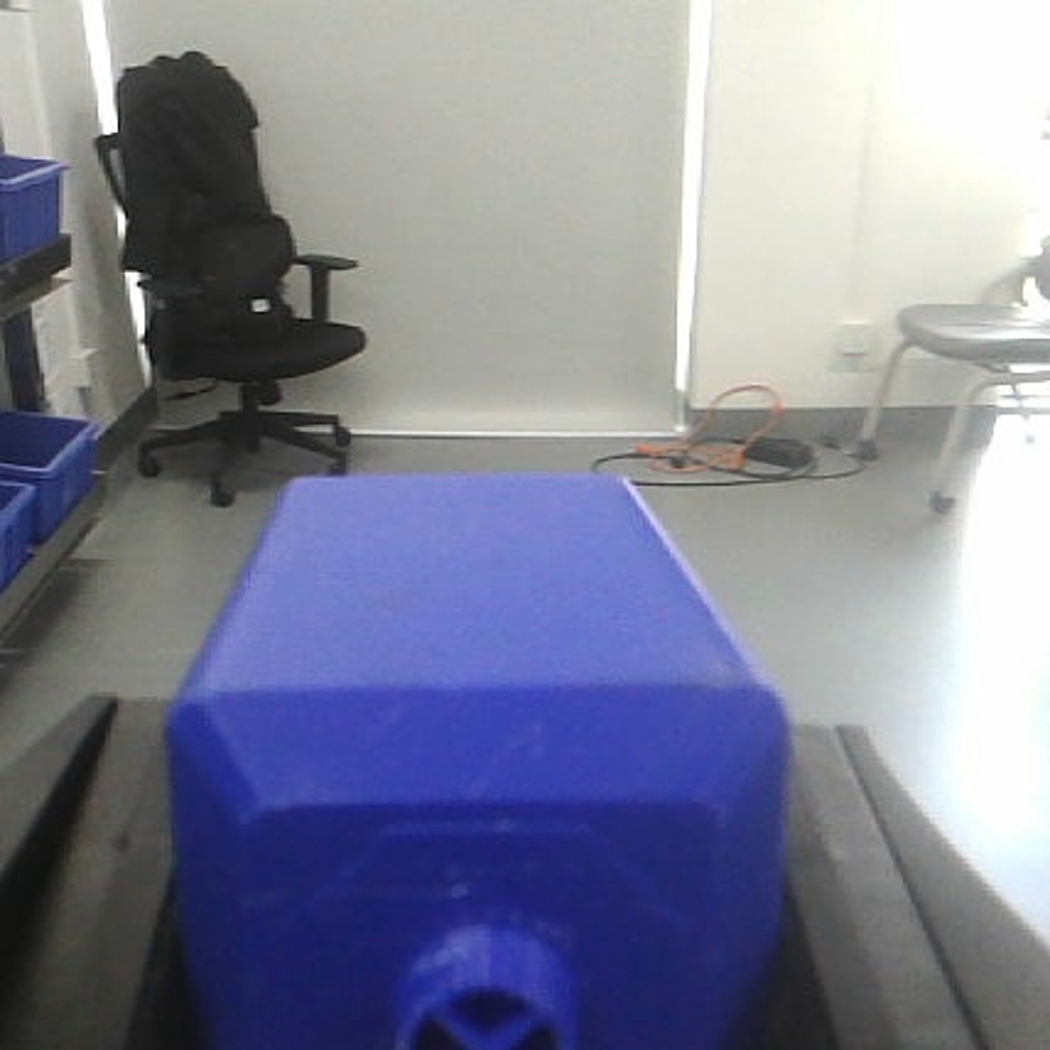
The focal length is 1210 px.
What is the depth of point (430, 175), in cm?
343.5
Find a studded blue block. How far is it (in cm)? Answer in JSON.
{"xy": [472, 639], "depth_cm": 8.8}
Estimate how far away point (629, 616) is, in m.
0.090
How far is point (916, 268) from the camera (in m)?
3.468
